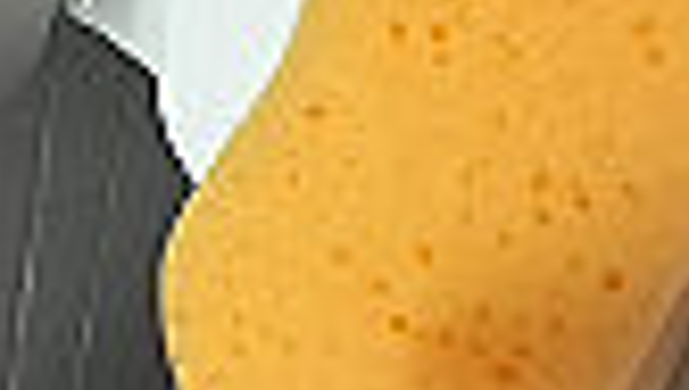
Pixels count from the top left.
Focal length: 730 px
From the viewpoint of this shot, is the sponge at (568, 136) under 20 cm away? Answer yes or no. yes
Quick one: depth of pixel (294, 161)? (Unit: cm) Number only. 15.7
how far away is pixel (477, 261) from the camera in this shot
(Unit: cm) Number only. 13.7
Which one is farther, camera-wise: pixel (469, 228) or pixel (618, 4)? pixel (469, 228)
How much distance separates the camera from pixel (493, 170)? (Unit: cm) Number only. 13.1
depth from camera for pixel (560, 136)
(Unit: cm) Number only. 12.4
